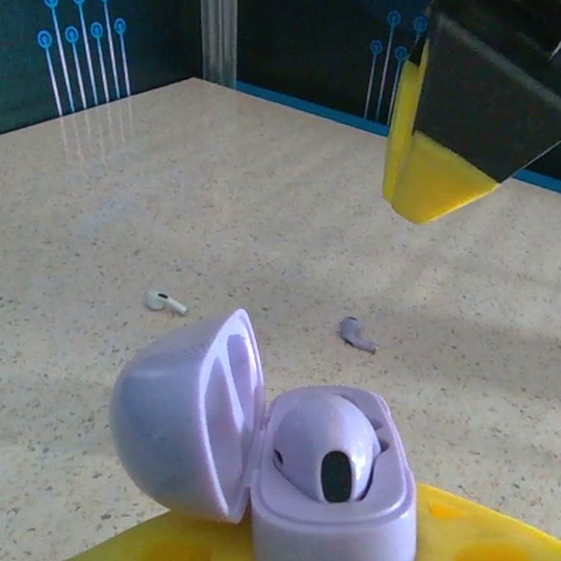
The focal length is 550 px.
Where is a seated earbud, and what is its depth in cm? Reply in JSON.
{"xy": [328, 460], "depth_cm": 6.2}
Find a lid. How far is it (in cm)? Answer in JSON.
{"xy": [184, 419], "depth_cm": 5.7}
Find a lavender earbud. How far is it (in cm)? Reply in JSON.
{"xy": [355, 336], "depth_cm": 40.3}
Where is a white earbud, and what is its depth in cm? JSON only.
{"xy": [166, 301], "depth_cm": 39.7}
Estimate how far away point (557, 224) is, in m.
0.579
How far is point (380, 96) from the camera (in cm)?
76.0
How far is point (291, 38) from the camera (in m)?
0.785
